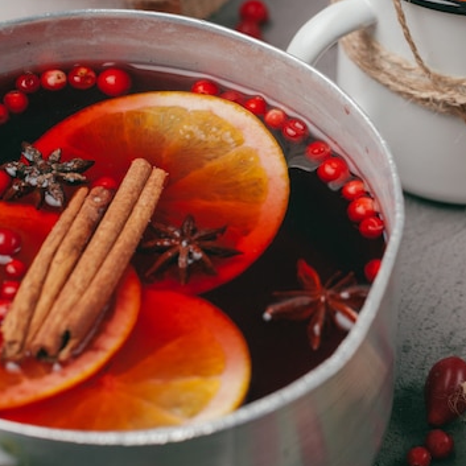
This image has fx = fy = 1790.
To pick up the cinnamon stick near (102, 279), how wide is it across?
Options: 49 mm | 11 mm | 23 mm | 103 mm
11 mm

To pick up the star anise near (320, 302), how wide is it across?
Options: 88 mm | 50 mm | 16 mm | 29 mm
29 mm

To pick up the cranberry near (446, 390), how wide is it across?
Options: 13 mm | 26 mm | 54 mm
13 mm

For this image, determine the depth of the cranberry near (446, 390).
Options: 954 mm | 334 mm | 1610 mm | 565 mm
565 mm

